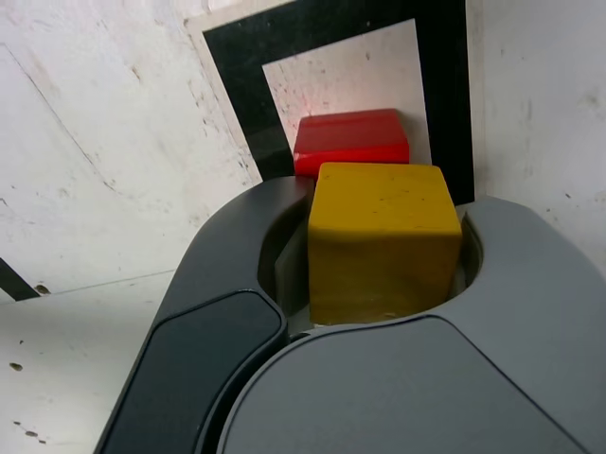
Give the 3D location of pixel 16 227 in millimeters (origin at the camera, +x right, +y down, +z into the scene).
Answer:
(-159, 0, 205)

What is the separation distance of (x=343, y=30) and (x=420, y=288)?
0.101m

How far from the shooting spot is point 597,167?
168 mm

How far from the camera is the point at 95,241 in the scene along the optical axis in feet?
0.683

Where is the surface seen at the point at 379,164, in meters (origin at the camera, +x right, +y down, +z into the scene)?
(0.026, -0.021, 0.123)

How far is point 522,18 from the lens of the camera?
13.5 centimetres

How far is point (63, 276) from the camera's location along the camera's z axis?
0.227 metres

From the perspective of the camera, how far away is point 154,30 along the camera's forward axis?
5.62 inches

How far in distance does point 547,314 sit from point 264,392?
0.050m

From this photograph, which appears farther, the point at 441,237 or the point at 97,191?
the point at 97,191

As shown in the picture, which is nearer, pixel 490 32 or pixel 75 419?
pixel 490 32

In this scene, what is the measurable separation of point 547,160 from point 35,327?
0.329 metres

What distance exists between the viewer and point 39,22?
0.143m

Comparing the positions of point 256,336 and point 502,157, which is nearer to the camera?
point 256,336

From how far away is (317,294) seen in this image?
0.108m

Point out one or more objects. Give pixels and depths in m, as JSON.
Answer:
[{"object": "red cube", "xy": [350, 142], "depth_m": 0.133}, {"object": "yellow cube", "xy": [383, 241], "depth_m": 0.096}]

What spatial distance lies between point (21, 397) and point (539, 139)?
0.423m

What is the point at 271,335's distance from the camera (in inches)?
2.66
